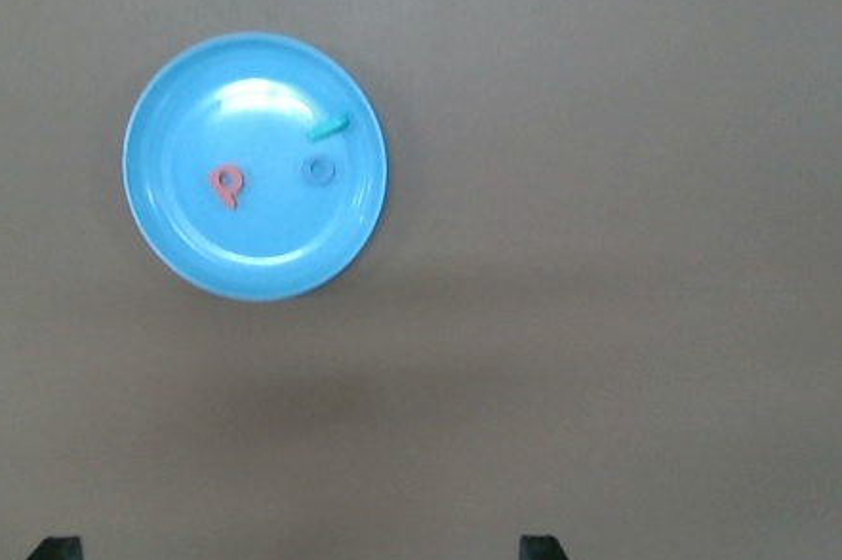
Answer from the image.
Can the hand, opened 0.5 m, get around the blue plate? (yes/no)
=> yes
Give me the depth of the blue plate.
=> 0.563 m
